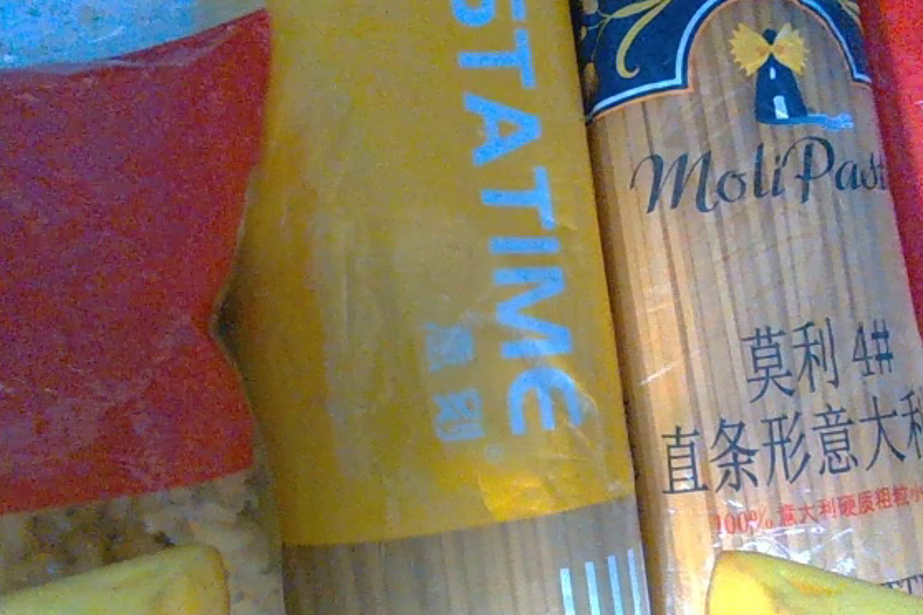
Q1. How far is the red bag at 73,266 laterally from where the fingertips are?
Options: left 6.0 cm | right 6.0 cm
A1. left 6.0 cm

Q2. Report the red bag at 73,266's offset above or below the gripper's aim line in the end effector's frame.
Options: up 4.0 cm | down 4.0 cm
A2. up 4.0 cm

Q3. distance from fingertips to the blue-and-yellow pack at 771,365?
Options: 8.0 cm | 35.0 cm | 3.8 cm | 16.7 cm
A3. 8.0 cm

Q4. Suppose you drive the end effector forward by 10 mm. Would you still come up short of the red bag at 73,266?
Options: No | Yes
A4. Yes

